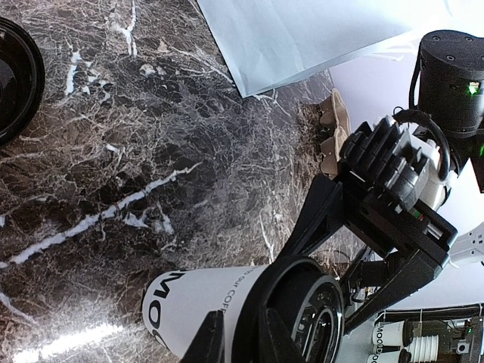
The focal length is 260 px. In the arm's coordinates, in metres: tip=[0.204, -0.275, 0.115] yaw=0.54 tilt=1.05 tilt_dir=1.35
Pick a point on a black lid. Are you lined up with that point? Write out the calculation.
Black lid: pixel (23, 75)
Where the gripper would land, going straight down: (241, 320)
Offset right in the picture: about -0.095 m
Offset up in the picture: about 0.121 m
Picture right, in the arm's axes = (cos(yaw), sin(yaw)) = (cos(0.54), sin(0.54)) = (0.858, 0.514)
Picture up, in the arm's axes = (-sin(yaw), cos(yaw)) = (-0.514, 0.858)
Move = offset right * picture right + offset up * picture up = -0.095 * (0.858, 0.514) + 0.121 * (-0.514, 0.858) = (-0.144, 0.055) m
Target = tip + move = (0.204, -0.275) + (-0.144, 0.055) = (0.060, -0.220) m
Length of the move = sqrt((-0.144)^2 + 0.055^2) = 0.154 m
Lined up (within 0.02 m)? 0.154 >= 0.02, so no
